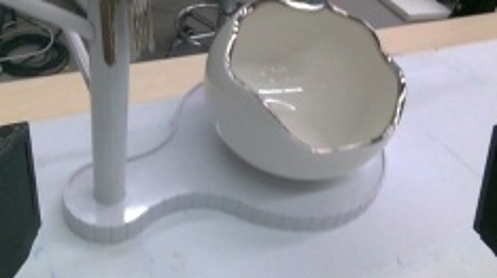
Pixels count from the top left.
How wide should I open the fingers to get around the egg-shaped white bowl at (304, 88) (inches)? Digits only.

5.0

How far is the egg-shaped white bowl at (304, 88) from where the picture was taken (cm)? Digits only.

36.3

